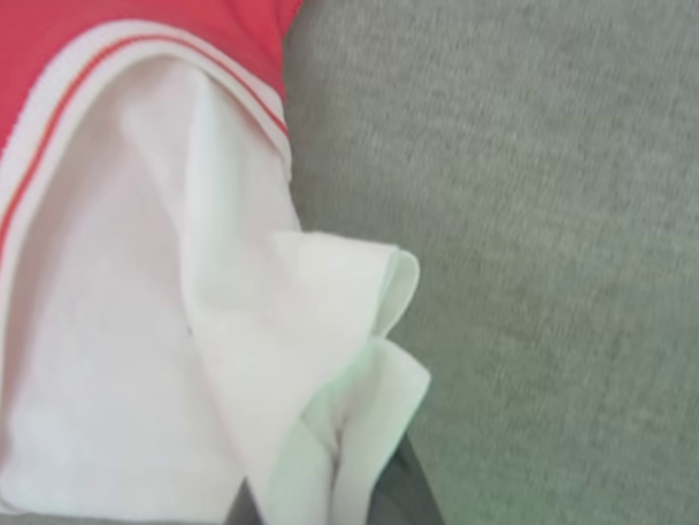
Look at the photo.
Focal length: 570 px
Q1. What's the distance to the spot at pixel 578,234 from the camera position? Measure in centimetres.
A1. 13.8cm

Q2. If you measured straight from the spot at pixel 328,111 to the spot at pixel 360,76 with a ruler, what would you get? Measure in centimetres.
A2. 1.2cm

Q3. How far from the camera would you say the spot at pixel 328,111 is? Measure in centimetres.
A3. 14.7cm

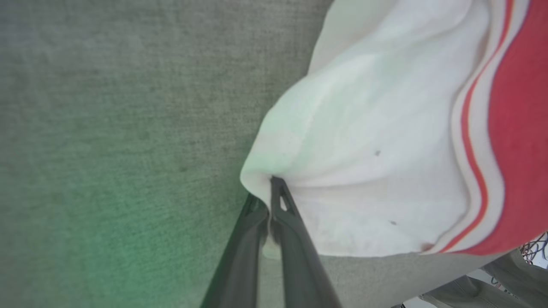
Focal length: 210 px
Q4. What's the distance to the spot at pixel 63,271 from the camera position? Measure in centimetres.
A4. 8.0cm

Q5. If you measured straight from the spot at pixel 179,187 to the spot at pixel 161,198 with a ruler, what would you get? Measure in centimetres.
A5. 0.8cm

Q6. How far from the camera would you say the spot at pixel 179,187 is? Measure in centimetres.
A6. 8.6cm

